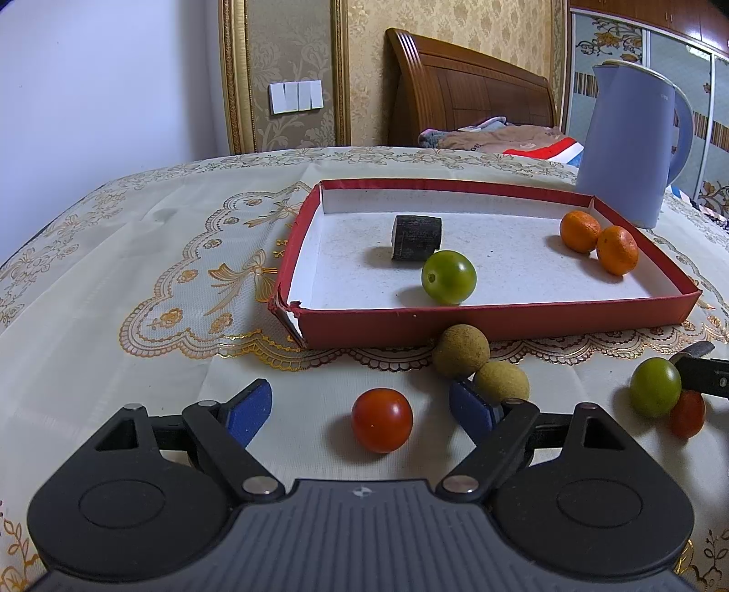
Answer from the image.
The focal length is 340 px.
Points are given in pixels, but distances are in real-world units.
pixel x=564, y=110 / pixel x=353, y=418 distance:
350.5 cm.
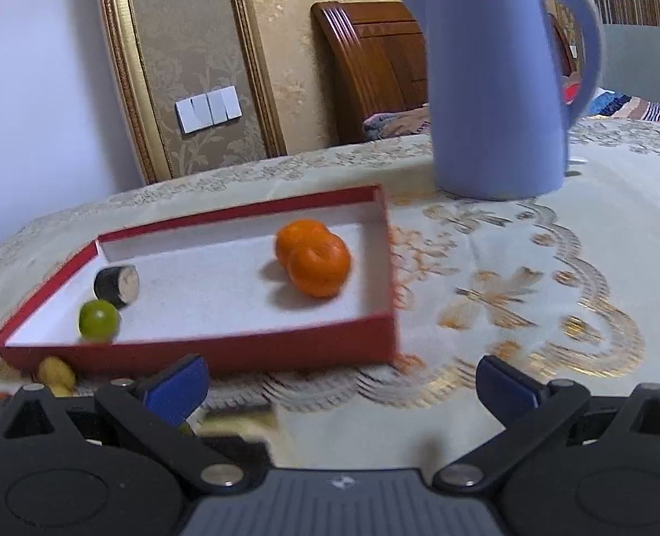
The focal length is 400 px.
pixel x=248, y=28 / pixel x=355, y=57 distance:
34.8 cm.
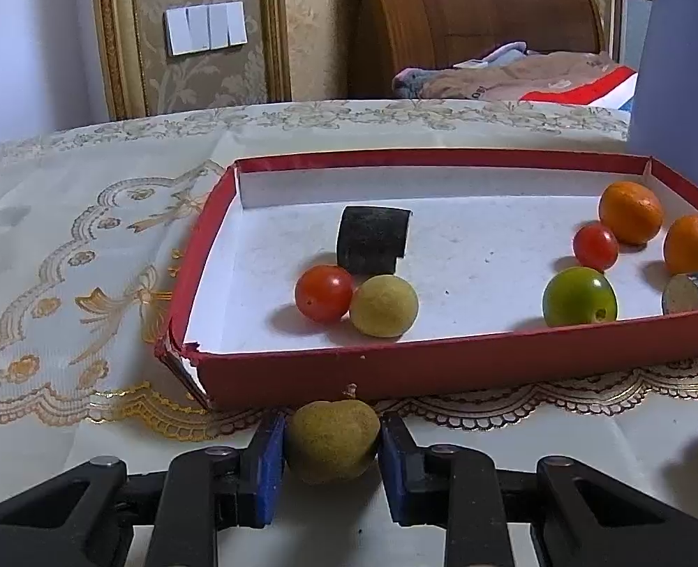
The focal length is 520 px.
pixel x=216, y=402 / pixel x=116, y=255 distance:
16.2 cm.
